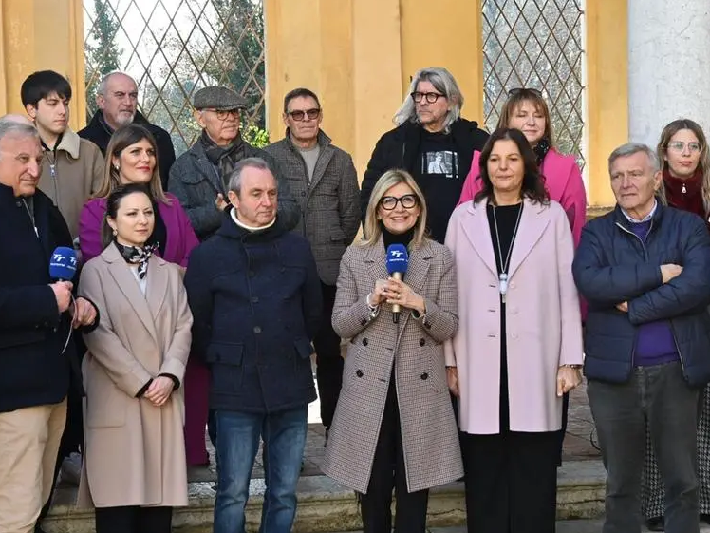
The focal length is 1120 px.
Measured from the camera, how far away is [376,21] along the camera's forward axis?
913 cm

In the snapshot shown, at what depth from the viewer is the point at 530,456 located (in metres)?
5.18

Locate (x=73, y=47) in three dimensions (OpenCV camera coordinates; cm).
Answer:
(-228, -178, 905)

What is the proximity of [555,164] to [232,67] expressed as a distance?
463 centimetres

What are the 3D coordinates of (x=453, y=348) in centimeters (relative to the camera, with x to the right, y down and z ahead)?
(46, 38, 525)

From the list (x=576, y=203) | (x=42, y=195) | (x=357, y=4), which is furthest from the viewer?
(x=357, y=4)

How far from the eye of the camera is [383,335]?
5098mm

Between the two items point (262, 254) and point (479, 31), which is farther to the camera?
point (479, 31)

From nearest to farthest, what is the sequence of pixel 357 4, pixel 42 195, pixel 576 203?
pixel 42 195, pixel 576 203, pixel 357 4

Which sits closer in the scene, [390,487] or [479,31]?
[390,487]

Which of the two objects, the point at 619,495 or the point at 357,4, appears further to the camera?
the point at 357,4

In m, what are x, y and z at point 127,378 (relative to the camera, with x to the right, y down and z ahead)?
(-0.98, 0.48, 4.82)

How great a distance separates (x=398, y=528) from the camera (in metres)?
5.09

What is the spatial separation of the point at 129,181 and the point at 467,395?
1.89 meters

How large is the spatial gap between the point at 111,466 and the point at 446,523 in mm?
1960

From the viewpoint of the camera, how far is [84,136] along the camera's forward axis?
6.42 meters

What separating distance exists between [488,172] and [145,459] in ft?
6.66

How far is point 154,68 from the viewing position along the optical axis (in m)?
9.50

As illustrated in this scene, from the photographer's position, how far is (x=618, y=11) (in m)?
10.4

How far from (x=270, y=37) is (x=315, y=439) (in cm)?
386

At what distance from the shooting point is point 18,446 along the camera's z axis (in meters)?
4.58

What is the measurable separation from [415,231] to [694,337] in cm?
137

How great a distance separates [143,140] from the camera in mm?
5347
